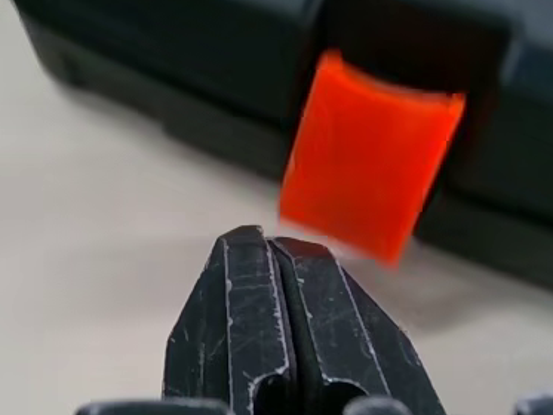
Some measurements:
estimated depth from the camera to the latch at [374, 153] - 11 centimeters.
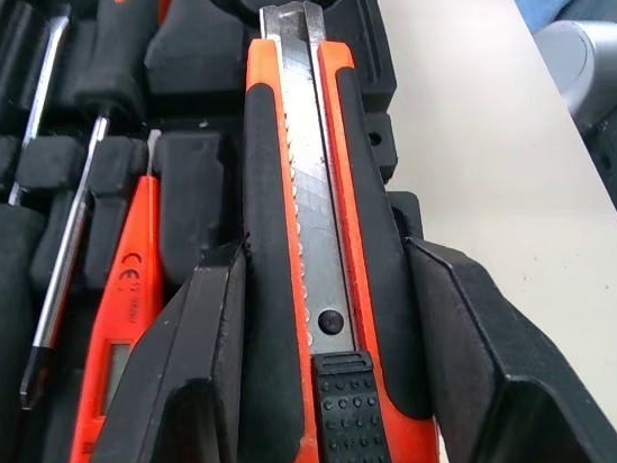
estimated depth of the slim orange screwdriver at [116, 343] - 11 centimeters.
